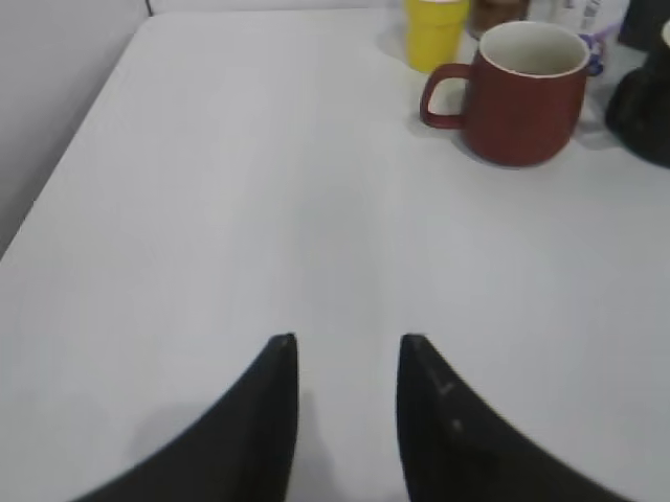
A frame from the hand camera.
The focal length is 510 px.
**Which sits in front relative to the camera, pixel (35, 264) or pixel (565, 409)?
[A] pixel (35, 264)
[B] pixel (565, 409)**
[B] pixel (565, 409)

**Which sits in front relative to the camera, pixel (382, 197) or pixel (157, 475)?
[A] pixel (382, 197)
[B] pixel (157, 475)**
[B] pixel (157, 475)

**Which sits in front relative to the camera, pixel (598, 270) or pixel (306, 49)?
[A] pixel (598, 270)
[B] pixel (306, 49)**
[A] pixel (598, 270)

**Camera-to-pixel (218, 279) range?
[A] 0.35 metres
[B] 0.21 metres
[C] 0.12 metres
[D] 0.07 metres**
[A] 0.35 metres

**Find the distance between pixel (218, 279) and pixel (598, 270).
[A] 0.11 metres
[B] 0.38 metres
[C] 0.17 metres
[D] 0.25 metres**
[D] 0.25 metres

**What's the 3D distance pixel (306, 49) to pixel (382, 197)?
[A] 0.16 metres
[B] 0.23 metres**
[B] 0.23 metres

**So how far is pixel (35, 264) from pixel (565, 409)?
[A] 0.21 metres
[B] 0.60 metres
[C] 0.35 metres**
[C] 0.35 metres

